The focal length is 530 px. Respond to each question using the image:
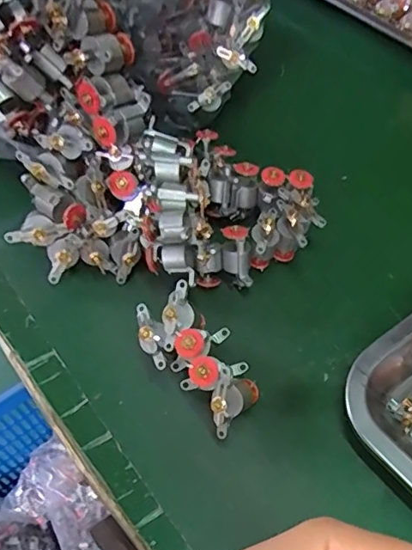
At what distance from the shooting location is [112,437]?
0.27m

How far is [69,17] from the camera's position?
308 mm

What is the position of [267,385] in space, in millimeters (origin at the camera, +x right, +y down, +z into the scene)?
(32, 59, 276)

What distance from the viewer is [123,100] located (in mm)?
320

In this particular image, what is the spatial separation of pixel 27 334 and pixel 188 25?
0.22 m

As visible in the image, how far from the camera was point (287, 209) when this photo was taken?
325 millimetres

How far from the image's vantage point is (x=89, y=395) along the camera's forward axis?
285mm

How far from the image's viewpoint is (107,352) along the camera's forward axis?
0.992ft

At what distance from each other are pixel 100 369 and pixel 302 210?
150 millimetres

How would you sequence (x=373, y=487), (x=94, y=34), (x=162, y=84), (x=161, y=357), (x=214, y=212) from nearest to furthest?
1. (x=373, y=487)
2. (x=161, y=357)
3. (x=94, y=34)
4. (x=214, y=212)
5. (x=162, y=84)

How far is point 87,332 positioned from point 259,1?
247 millimetres

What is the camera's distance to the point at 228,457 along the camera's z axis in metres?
0.25

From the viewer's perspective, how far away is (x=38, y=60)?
1.057 feet

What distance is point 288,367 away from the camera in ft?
0.94

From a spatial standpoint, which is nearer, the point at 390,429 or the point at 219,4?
the point at 390,429

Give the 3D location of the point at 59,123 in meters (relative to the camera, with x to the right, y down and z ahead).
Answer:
(-0.077, -0.078, 0.336)

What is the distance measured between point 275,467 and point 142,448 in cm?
6.7

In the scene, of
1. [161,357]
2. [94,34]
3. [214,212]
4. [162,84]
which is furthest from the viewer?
[162,84]

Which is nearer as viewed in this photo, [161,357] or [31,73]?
[161,357]

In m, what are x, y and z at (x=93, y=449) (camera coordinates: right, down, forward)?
(-0.055, 0.087, 0.264)

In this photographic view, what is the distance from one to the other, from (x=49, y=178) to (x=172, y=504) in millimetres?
190

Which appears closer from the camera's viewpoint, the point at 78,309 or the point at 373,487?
the point at 373,487

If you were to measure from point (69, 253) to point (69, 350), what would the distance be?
5.8cm
